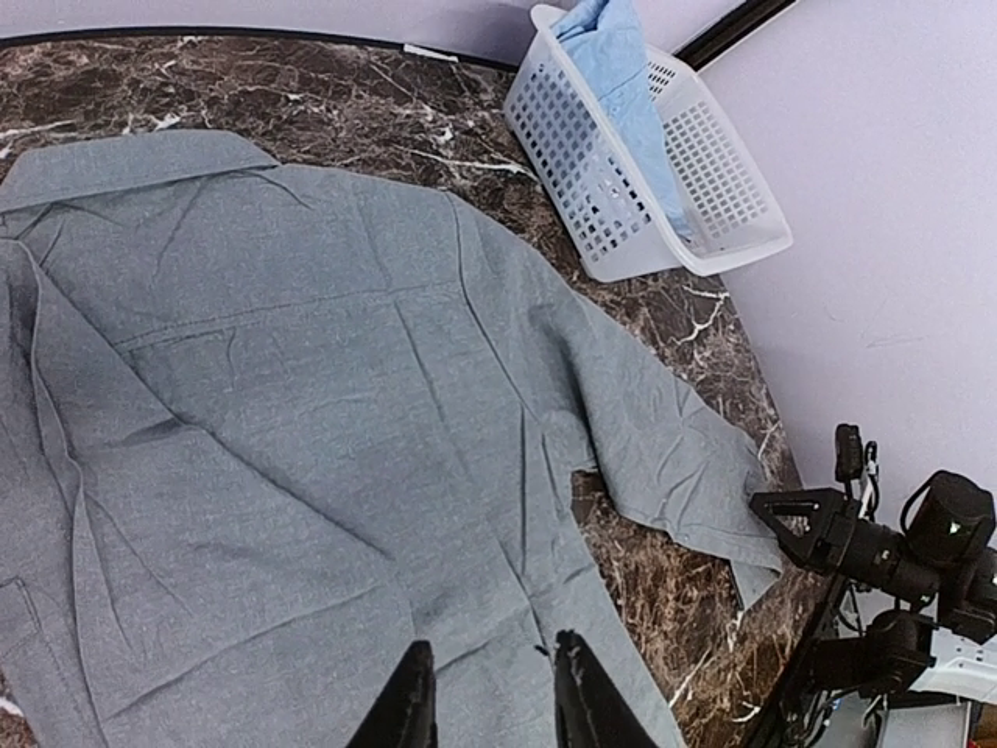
> Fingers closer to the grey cloth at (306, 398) or the white lattice basket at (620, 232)? Reply in plain English.
The grey cloth is closer.
